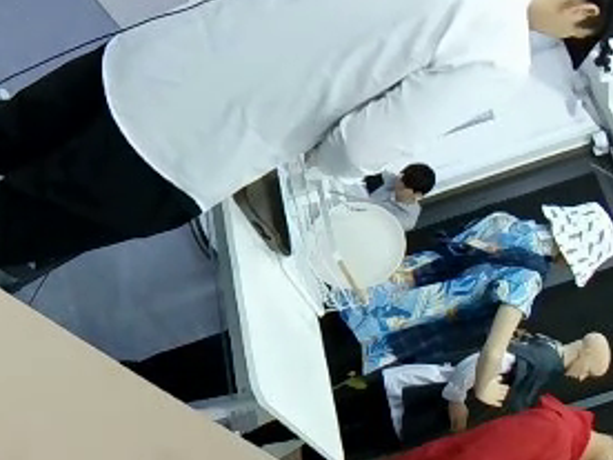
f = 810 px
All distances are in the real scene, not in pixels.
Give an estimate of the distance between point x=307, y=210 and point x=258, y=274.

42.4 centimetres.

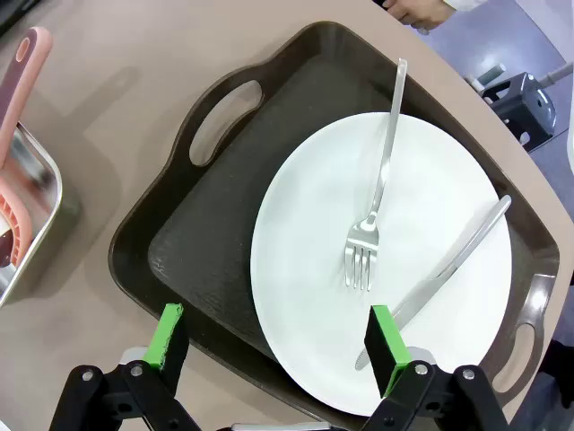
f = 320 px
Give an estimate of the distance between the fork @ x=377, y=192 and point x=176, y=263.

16.2 centimetres.

